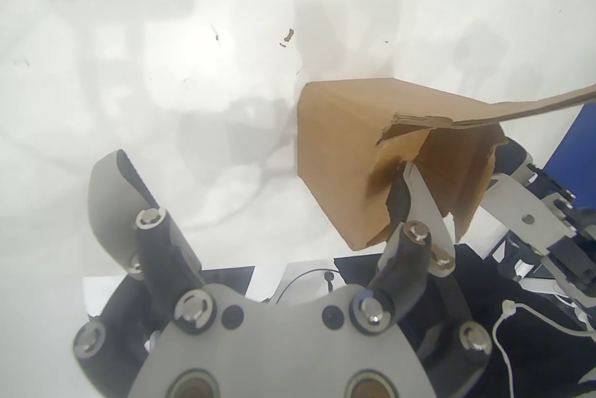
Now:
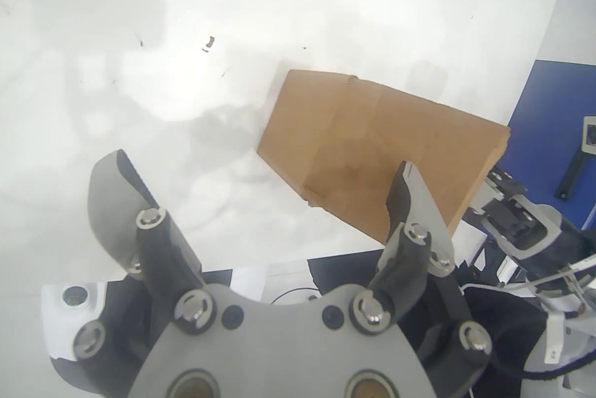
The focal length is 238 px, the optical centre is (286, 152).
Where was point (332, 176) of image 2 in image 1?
hidden
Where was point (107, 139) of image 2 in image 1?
[174, 140]
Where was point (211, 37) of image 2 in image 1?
[290, 30]
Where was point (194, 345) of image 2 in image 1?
on the gripper
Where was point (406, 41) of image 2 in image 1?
[491, 34]
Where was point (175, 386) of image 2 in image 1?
on the gripper
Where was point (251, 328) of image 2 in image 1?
on the gripper
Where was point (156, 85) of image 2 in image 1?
[228, 84]
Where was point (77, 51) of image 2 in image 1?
[146, 46]
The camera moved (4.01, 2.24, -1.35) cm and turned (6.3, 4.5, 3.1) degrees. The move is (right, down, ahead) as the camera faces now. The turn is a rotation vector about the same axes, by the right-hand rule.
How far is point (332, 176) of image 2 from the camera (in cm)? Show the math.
Same point in image 1: hidden, so can't triangulate
Depth by eye ≈ 14.8 cm
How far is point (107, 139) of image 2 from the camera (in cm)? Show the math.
Same point in image 1: (174, 140)
Lens distortion: too large to triangulate
Depth by eye ≈ 16.1 cm
